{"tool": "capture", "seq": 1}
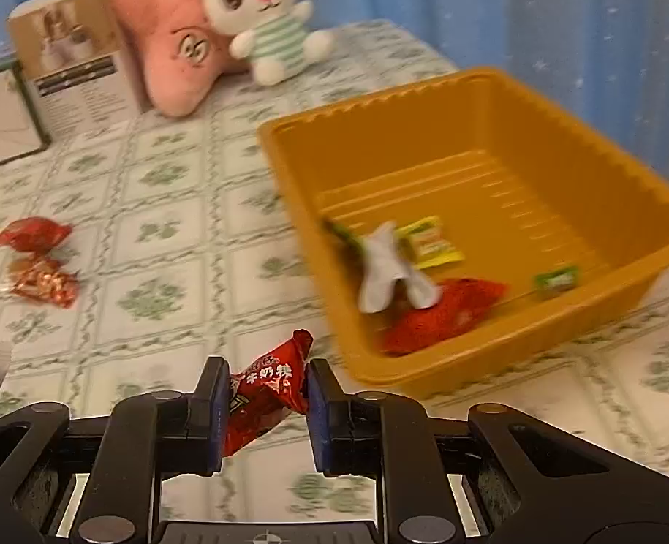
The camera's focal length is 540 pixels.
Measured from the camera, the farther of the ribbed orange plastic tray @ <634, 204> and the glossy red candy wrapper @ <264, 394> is the ribbed orange plastic tray.
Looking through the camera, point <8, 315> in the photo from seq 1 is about 39 cm away.
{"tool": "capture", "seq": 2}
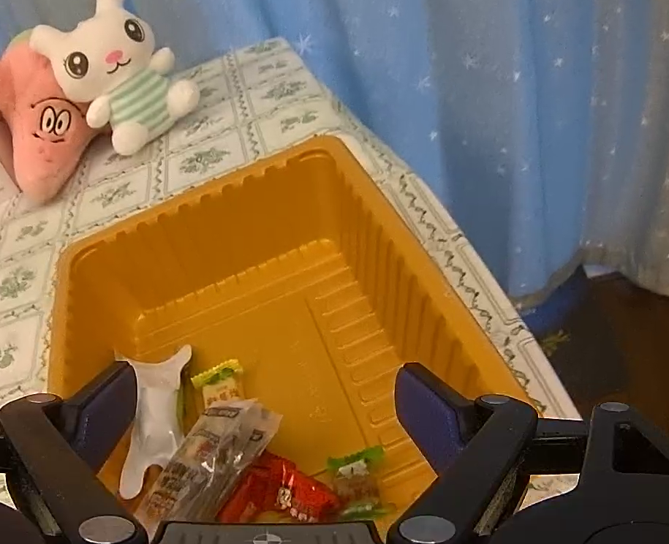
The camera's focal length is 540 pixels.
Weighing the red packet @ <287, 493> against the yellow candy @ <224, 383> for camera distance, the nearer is the red packet.
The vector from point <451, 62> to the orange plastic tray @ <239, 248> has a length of 59 cm.
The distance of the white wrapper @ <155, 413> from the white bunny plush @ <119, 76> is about 40 cm.
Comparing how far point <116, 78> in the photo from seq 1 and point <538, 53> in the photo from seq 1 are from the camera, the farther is point <538, 53> in the photo from seq 1.
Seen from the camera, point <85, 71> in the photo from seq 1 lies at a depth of 61 cm.
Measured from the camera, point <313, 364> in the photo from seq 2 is 33 cm away.
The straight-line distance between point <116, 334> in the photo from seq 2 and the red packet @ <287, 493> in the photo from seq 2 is 18 cm.
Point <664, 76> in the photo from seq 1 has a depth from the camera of 91 cm.
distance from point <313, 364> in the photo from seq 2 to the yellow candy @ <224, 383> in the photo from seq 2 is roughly 5 cm
